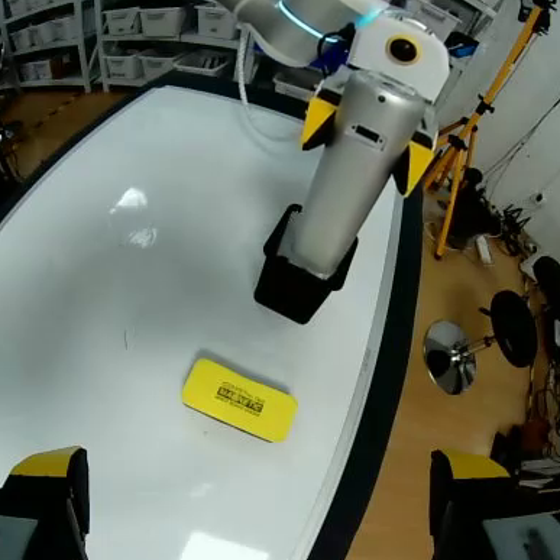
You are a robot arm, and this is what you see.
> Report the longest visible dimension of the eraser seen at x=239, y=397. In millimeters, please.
110
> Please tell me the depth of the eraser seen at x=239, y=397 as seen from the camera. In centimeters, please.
28.5
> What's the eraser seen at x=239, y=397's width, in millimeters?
50
